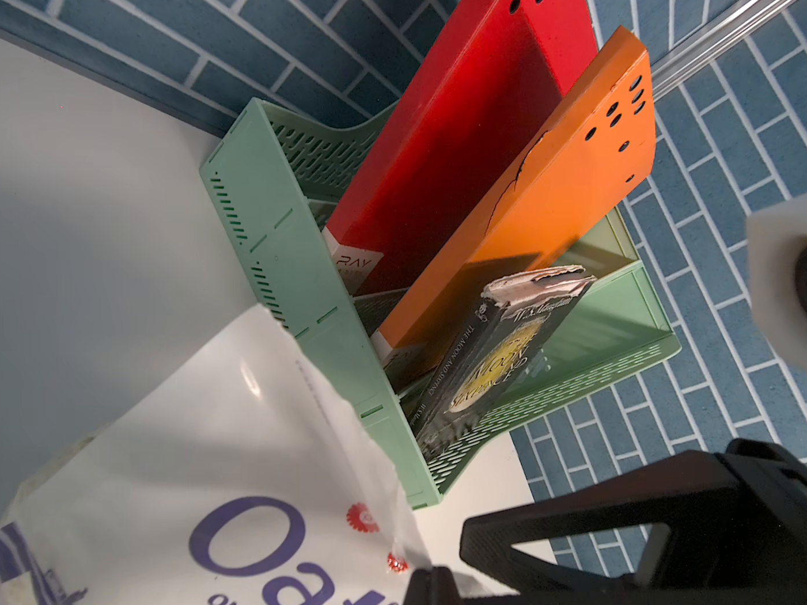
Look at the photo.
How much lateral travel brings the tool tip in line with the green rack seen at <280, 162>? 4.5 inches to the left
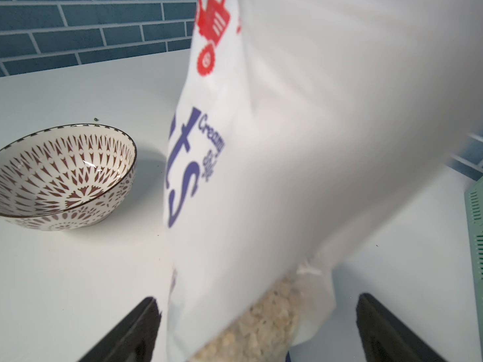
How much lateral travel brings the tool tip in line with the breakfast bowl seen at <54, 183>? 8.2 inches to the left
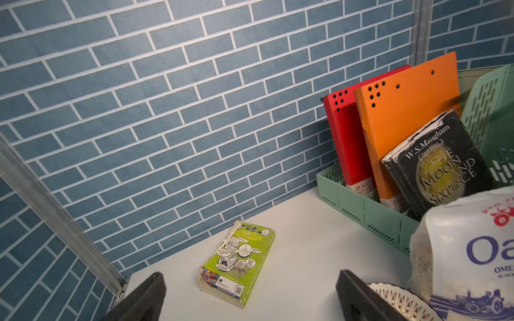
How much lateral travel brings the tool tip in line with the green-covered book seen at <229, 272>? 1.9 inches to the left
